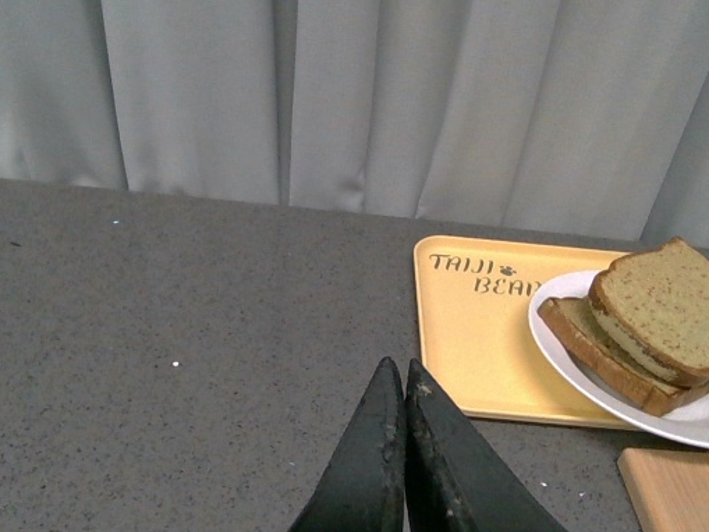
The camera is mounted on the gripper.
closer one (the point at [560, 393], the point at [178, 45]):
point at [560, 393]
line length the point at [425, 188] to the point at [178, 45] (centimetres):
29
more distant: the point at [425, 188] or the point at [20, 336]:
point at [425, 188]
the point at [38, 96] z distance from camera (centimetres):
57
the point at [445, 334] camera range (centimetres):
47
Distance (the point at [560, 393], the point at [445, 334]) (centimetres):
10
